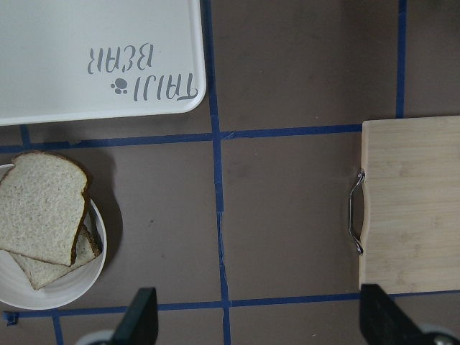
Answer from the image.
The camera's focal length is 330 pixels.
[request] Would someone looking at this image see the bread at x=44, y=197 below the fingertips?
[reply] No.
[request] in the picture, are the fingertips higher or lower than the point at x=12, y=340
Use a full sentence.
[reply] The fingertips are higher in the picture.
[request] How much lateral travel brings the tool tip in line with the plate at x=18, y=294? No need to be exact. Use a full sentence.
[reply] Lining my fingers up with the plate at x=18, y=294 takes a sideways move of 31cm left.
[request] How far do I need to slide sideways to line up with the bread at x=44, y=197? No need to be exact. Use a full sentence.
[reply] The arm's lateral step to align the jaws with the bread at x=44, y=197 is 24cm left.
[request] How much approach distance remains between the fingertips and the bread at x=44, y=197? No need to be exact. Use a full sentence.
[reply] The fingertips would come level with the bread at x=44, y=197 after a forward move of 24cm.
